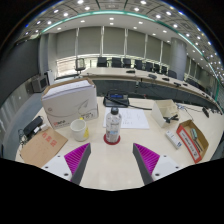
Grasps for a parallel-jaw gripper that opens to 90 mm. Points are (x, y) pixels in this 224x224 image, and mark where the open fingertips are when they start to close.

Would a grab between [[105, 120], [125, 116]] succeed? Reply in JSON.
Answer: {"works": false, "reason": "slips"}

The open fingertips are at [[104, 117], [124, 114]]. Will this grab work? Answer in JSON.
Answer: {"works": true}

